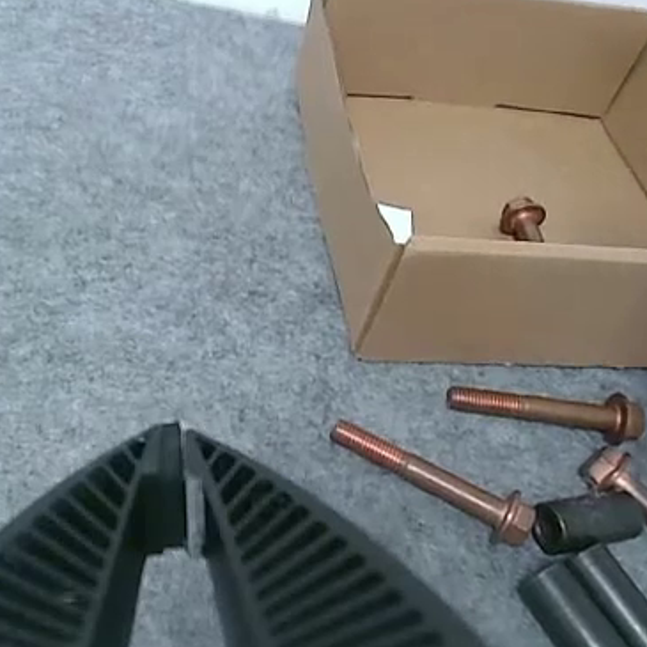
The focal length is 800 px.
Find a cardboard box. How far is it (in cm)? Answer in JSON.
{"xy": [452, 101], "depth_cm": 44.9}
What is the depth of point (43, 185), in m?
0.355
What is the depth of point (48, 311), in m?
0.311
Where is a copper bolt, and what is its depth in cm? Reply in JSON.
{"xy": [507, 514], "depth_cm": 27.3}
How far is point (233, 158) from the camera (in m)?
0.391
